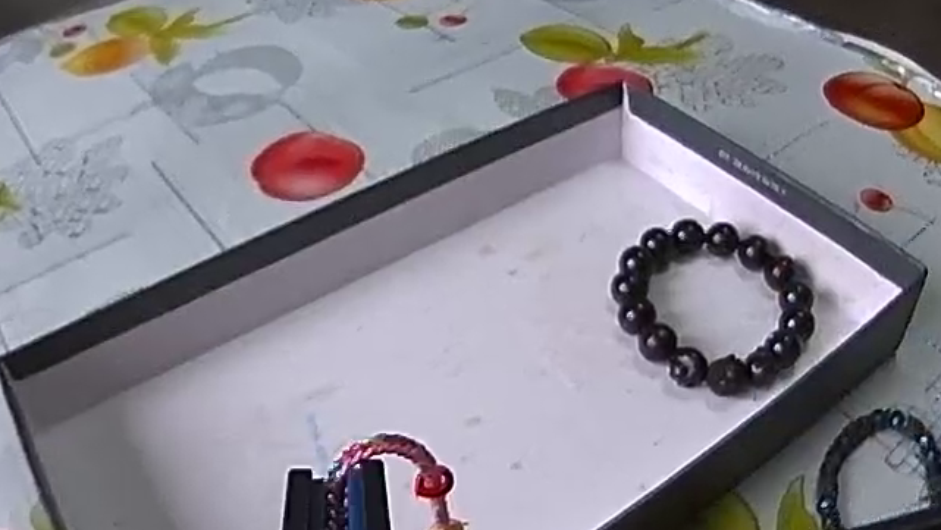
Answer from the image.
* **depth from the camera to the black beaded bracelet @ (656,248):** 13.6 inches
